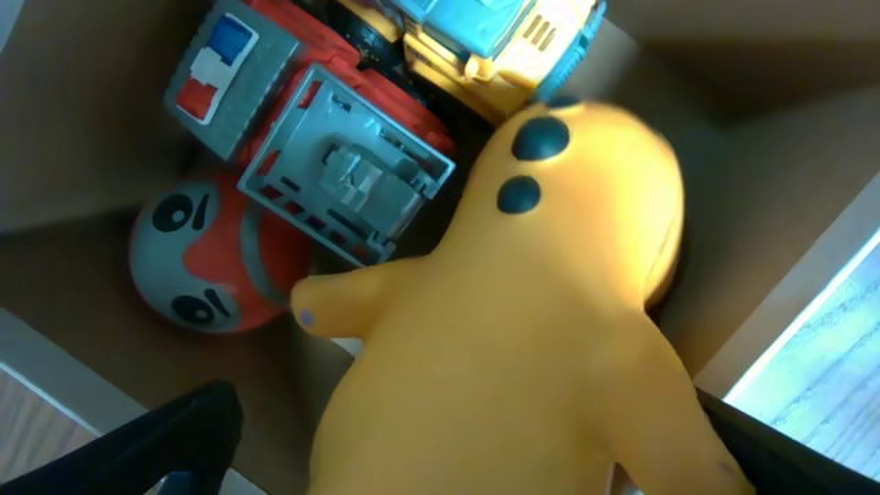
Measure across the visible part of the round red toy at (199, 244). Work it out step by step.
True size ≈ 5.4 cm
Edge pixels: (152, 201), (274, 314)
Apparent size = √((274 - 152)² + (314 - 201)²) = 166 px
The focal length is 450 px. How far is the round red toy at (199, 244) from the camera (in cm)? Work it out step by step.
Depth = focal length · true size / apparent size = 450 · 5.4 / 166 = 14.6 cm
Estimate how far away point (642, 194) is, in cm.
10.3
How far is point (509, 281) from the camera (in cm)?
9.2
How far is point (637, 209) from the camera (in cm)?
10.1
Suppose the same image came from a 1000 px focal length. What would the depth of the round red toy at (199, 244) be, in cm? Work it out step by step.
Depth = focal length · true size / apparent size = 1000 · 5.4 / 166 = 32.5 cm
